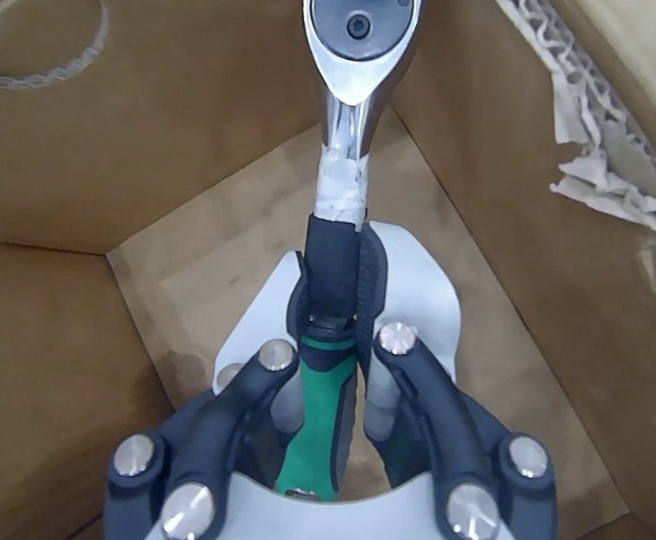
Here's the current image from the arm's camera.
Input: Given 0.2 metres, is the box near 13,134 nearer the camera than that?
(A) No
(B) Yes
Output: B
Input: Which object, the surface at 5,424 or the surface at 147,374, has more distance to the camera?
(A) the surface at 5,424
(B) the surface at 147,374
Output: B
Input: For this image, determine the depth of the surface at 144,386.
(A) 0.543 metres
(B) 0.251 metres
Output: B
